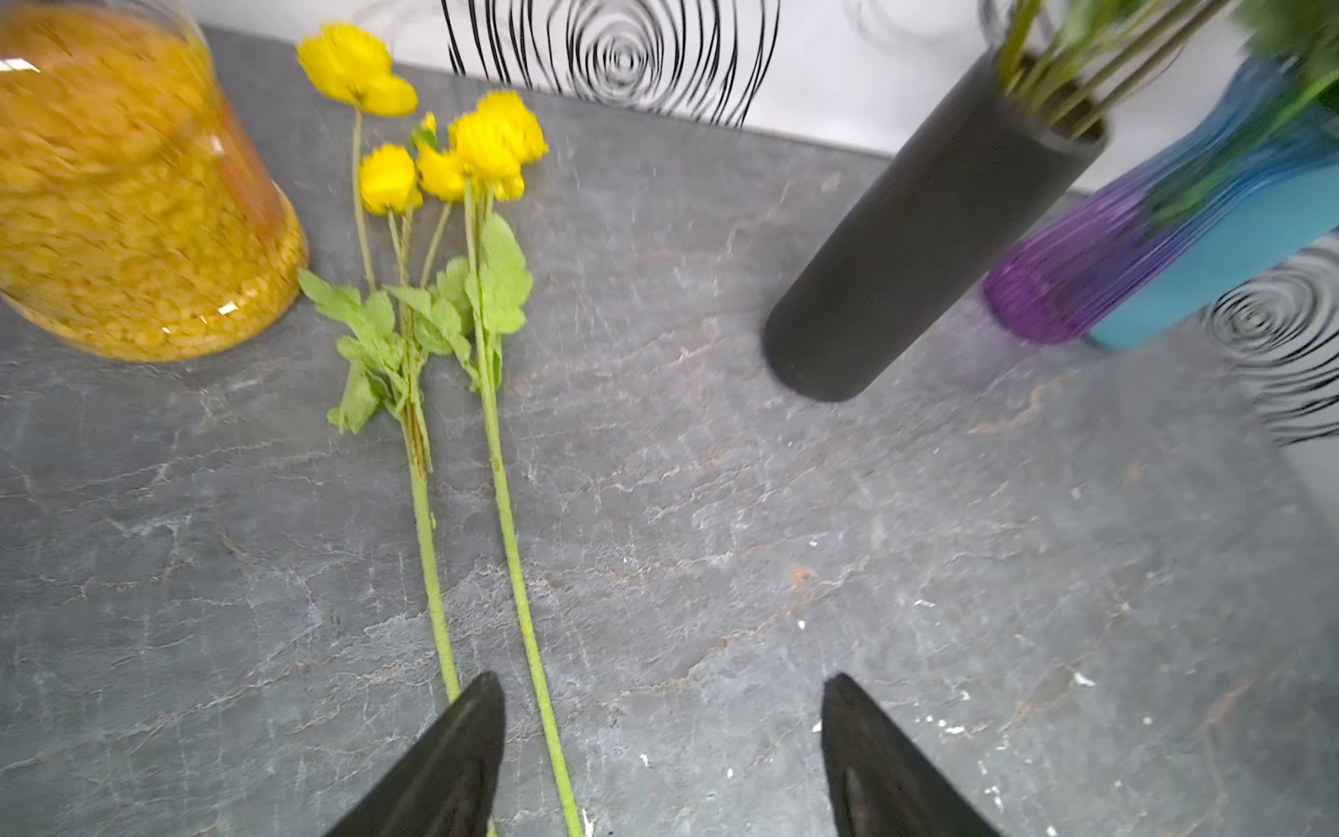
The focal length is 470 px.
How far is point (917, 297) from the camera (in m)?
0.281
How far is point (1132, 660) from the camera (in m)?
0.365
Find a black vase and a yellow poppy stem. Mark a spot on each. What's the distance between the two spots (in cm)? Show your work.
Black vase: at (983, 169), depth ≈ 21.9 cm
Yellow poppy stem: at (360, 219), depth ≈ 31.8 cm
Difference in the image plane ≈ 35.7 cm
Depth difference = 31.8 - 21.9 = 9.9 cm
Total distance = sqrt(difference in the image plane^2 + depth difference^2) = sqrt(35.7^2 + 9.9^2) = 37.0 cm
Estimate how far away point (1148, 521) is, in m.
0.429
